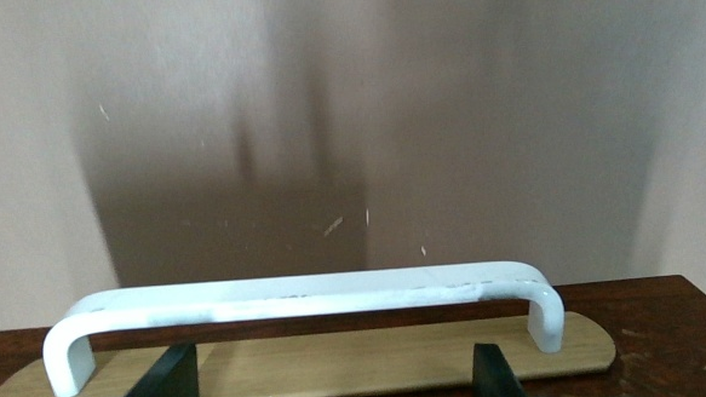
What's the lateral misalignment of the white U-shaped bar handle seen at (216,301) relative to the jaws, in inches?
I need to move sideways to line up with the white U-shaped bar handle seen at (216,301), and the move is 1.5 inches left.

